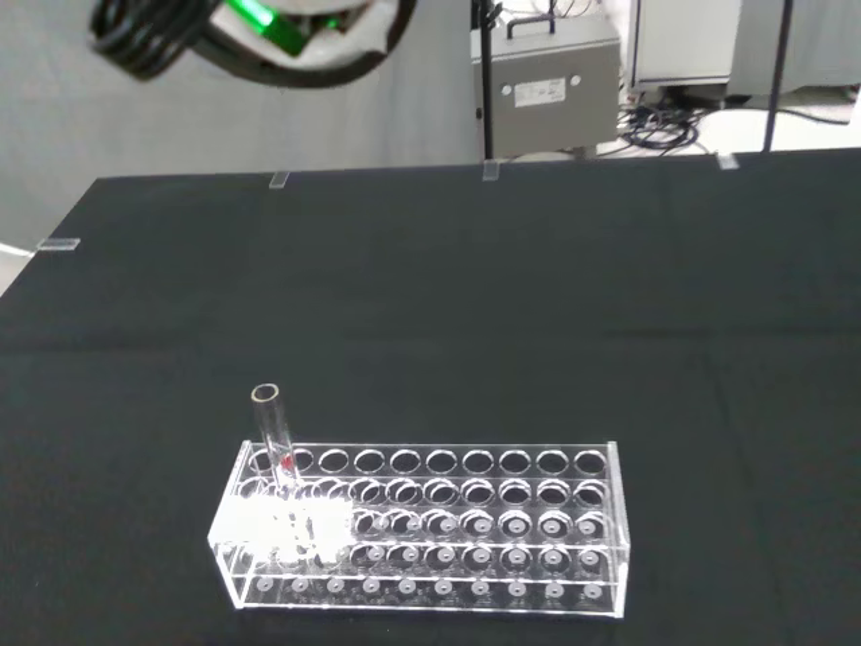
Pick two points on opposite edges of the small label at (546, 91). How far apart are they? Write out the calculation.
Physical size ≈ 12.8 cm
Opposite edges: (514, 95), (565, 89)
Size in the image = √((565 − 514)² + (95 − 89)²) = 51 px
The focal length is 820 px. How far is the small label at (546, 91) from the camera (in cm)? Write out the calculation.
Depth = focal length × physical size / size in the image = 820 × 12.8 / 51 = 205.8 cm
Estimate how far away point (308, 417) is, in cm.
67.6
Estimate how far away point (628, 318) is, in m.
0.745
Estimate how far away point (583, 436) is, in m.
0.636
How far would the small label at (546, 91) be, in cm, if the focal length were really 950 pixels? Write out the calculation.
Depth = focal length × physical size / size in the image = 950 × 12.8 / 51 = 238.4 cm
